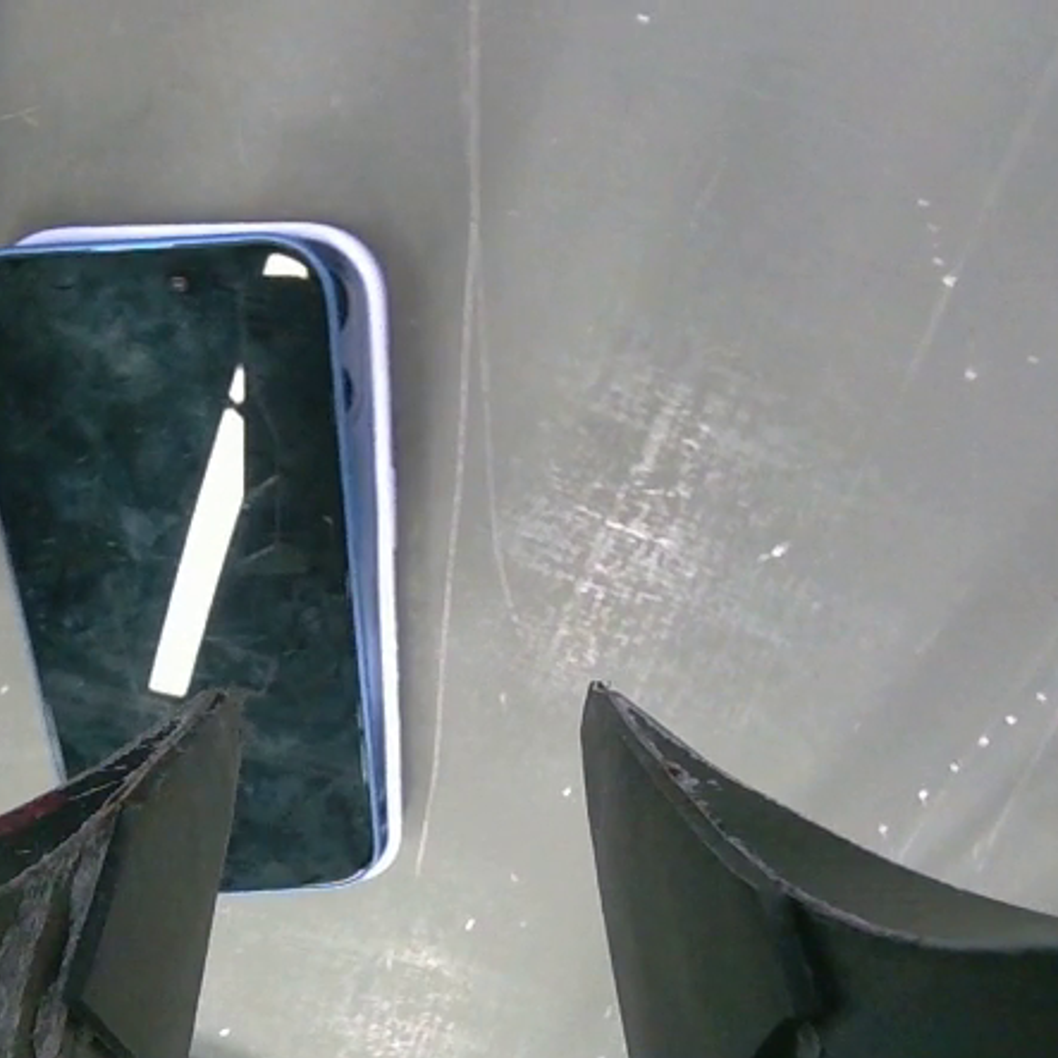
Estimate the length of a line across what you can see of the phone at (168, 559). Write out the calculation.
Real span ≈ 7.9 cm
Endpoints: (14, 566), (393, 550)
Span in the image = √((393 − 14)² + (566 − 550)²) = 379 px
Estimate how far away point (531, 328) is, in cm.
19.4
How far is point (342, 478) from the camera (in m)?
0.187
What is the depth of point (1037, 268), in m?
0.191
